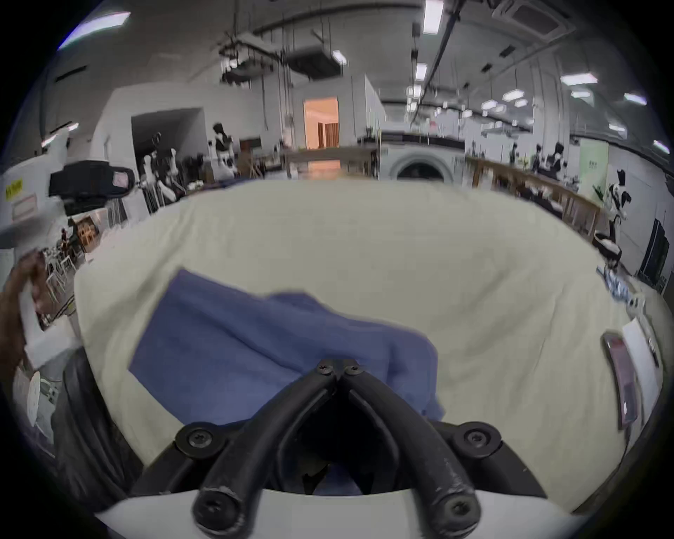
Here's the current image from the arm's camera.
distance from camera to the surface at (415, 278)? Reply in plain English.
The camera's distance to the surface at (415, 278) comes out to 234 millimeters.
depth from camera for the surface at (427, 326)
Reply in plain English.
The scene depth at the surface at (427, 326) is 173 millimeters.
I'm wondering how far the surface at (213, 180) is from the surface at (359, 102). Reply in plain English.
The vector from the surface at (359, 102) to the surface at (213, 180) has a length of 4602 millimeters.
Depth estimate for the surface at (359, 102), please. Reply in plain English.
Along the camera's viewing axis, the surface at (359, 102) is 4473 millimeters out.
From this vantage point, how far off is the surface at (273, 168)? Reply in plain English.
The surface at (273, 168) sits 3516 millimeters from the camera.
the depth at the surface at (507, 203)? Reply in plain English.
The surface at (507, 203) appears at a camera distance of 575 millimeters.
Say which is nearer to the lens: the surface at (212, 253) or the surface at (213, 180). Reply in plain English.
In the comparison between the surface at (212, 253) and the surface at (213, 180), the closer to the camera is the surface at (212, 253).
